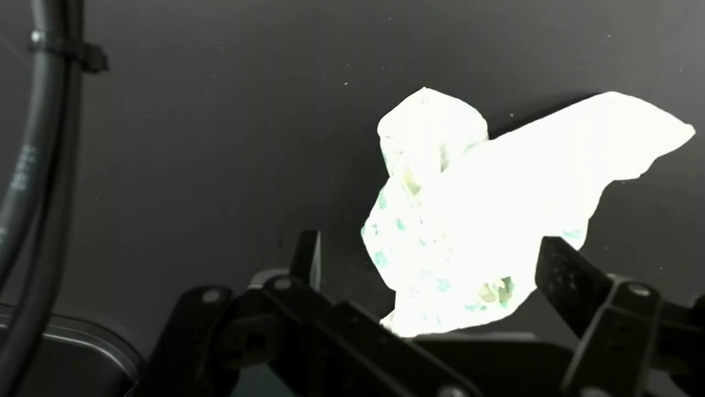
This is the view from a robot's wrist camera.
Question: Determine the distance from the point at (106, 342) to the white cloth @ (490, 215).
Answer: Roughly 392 millimetres

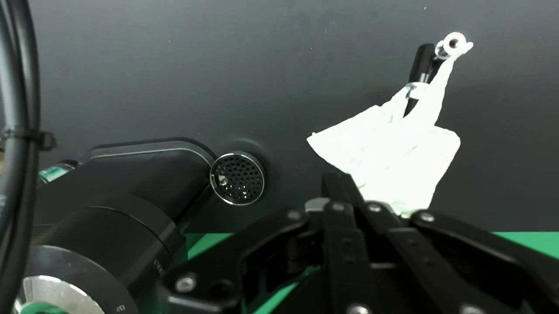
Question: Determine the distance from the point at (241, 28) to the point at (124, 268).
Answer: Roughly 338 millimetres

